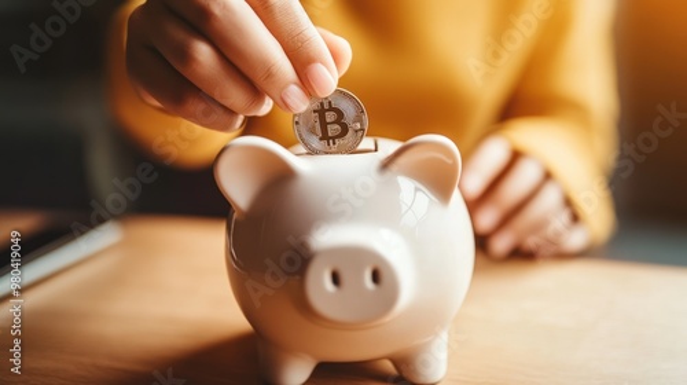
- open gripper how much for the coin at pixel (331, 124)? I need it in centimeters. A rough figure will do. Tell me briefly.
- The coin at pixel (331, 124) is approximately 4 cm in width.
- Camera distance of the coin at pixel (331, 124)? I need it in centimeters. A rough figure will do. Tell me briefly.
- Along the camera's viewing axis, the coin at pixel (331, 124) is 50 cm out.
